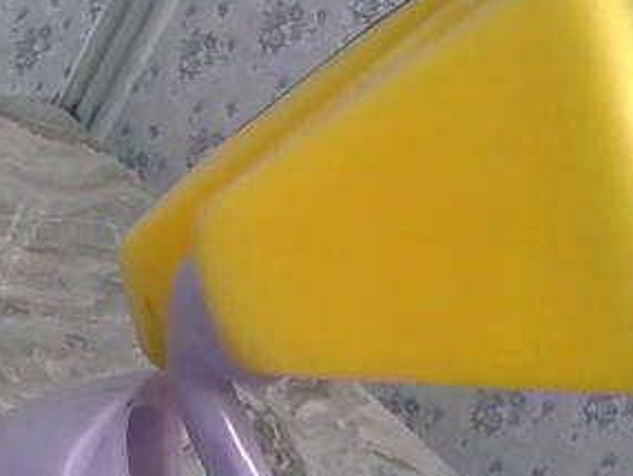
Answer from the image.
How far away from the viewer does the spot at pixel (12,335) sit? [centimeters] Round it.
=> 47 centimeters
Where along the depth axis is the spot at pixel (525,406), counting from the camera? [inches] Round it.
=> 28 inches
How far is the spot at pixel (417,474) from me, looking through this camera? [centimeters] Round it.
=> 61 centimeters
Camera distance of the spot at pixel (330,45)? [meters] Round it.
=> 0.76 meters
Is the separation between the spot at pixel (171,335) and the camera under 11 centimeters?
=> yes
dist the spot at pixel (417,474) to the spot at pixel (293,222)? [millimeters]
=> 570 millimeters
